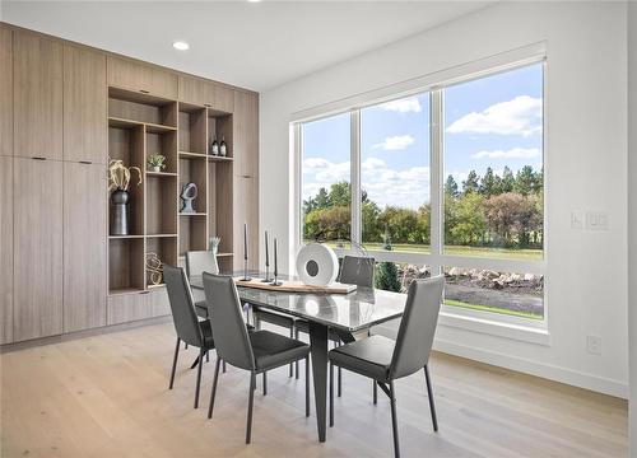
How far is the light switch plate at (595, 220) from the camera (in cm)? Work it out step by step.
Edges: (586, 220), (608, 220)
True size ~ 14.8 cm
Size in pixels = 608 - 586 = 22 px
Focal length ~ 400 px
Distance = focal length * true size / size in pixels = 400 * 14.8 / 22 = 269.1 cm
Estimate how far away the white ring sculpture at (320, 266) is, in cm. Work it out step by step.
Edges: (317, 242), (317, 286)
True size ~ 29.6 cm
Size in pixels = 286 - 242 = 44 px
Distance = focal length * true size / size in pixels = 400 * 29.6 / 44 = 269.1 cm
